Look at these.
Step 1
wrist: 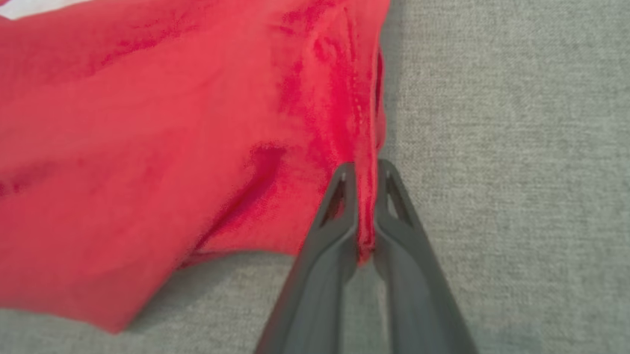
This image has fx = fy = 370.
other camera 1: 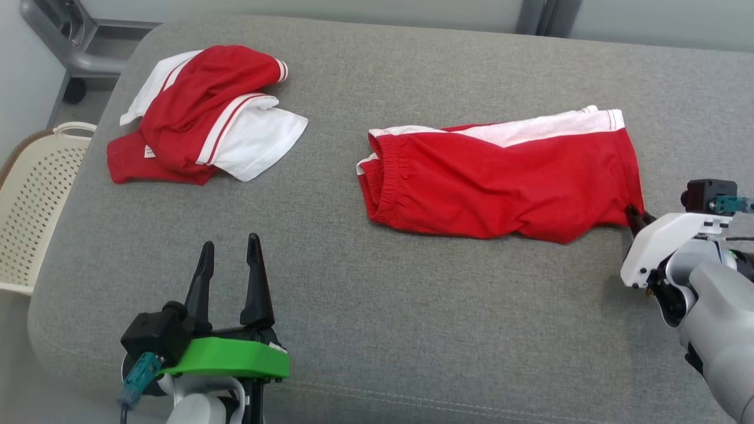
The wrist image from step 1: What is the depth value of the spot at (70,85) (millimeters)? The spot at (70,85) sits about 159 mm away.
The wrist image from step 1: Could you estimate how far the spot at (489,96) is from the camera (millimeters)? Roughly 120 mm from the viewpoint.
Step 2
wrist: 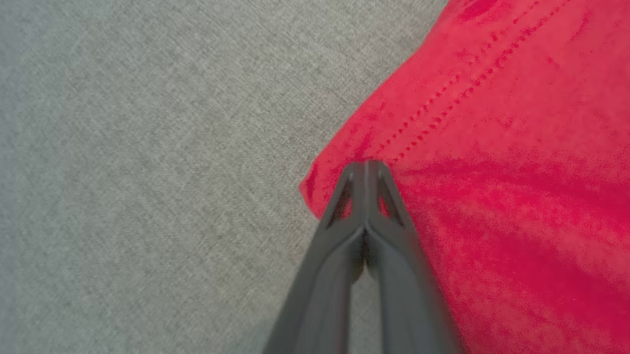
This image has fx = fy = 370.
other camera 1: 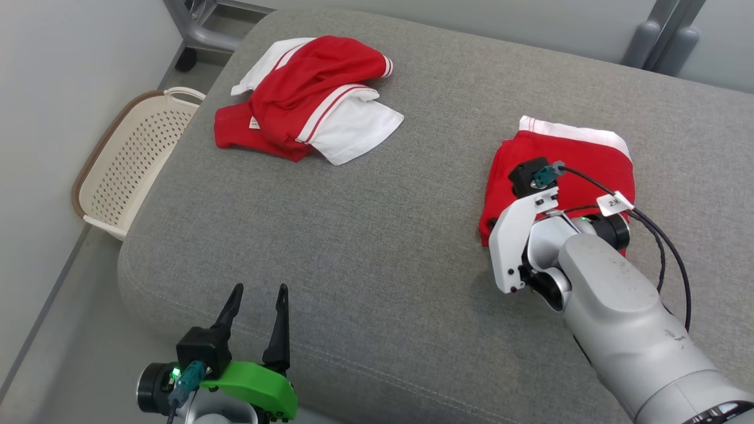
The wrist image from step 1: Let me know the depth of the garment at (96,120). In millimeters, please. 146 mm.
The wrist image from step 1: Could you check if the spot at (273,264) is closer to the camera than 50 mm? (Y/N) N
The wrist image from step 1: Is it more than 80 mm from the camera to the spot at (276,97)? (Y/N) Y
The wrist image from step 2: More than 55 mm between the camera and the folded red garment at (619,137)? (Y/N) Y
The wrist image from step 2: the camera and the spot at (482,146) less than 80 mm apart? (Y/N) N
